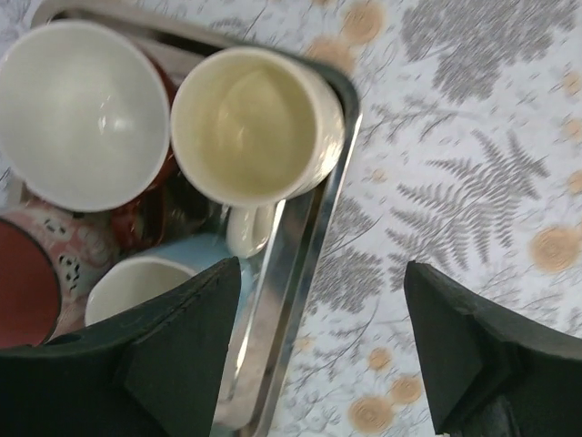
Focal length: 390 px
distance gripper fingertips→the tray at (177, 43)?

24.7 centimeters.

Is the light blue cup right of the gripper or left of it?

Left.

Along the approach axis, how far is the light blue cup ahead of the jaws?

4.0 centimeters.

